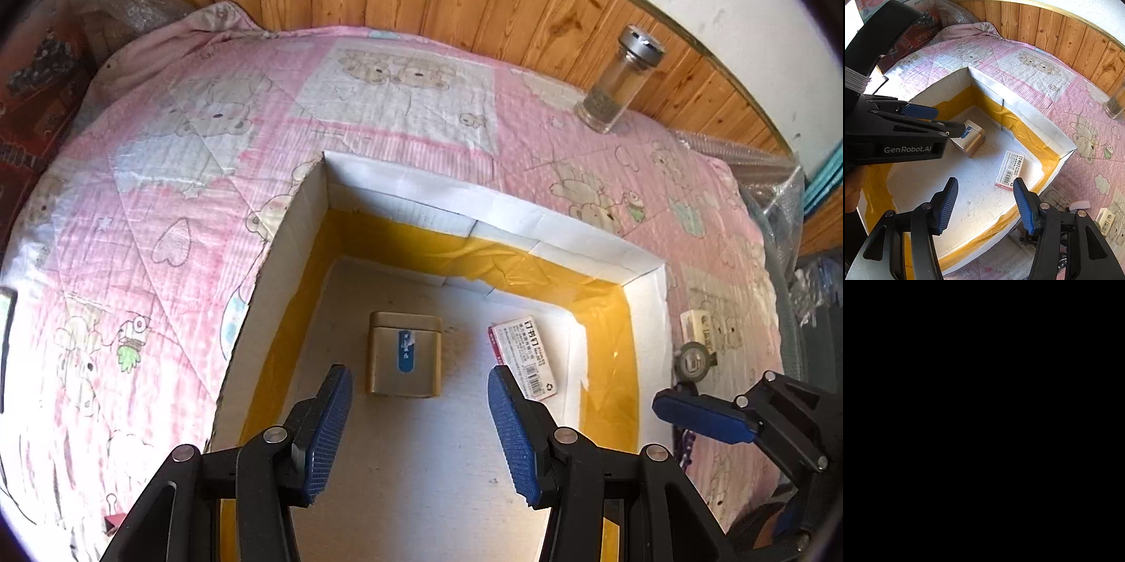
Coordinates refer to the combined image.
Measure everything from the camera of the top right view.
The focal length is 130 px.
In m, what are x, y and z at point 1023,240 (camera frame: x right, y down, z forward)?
(0.077, 0.197, 0.196)

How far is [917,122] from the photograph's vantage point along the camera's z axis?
0.107m

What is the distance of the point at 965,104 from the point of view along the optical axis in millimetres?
307

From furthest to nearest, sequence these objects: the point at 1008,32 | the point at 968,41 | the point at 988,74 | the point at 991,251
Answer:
the point at 968,41 > the point at 1008,32 > the point at 988,74 > the point at 991,251

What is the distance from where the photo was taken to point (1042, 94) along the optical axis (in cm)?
34.6

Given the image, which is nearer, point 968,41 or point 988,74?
point 988,74

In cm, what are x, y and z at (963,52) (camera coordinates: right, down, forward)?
(-9.0, -37.4, 46.6)

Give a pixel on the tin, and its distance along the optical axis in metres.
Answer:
(972, 140), 0.248 metres

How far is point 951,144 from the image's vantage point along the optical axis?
288mm

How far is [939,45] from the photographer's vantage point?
51.3cm

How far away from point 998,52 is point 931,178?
51.2 centimetres

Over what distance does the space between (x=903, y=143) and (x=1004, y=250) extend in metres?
0.257

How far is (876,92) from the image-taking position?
416 mm

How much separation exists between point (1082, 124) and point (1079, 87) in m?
0.177

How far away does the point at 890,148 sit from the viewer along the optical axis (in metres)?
0.092

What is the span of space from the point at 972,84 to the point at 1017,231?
0.321 m

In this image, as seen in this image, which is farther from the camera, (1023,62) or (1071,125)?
(1023,62)

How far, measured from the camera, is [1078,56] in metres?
0.337

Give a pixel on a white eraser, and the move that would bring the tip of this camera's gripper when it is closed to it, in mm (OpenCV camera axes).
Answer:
(1079, 204), offset (200, 93, 76)
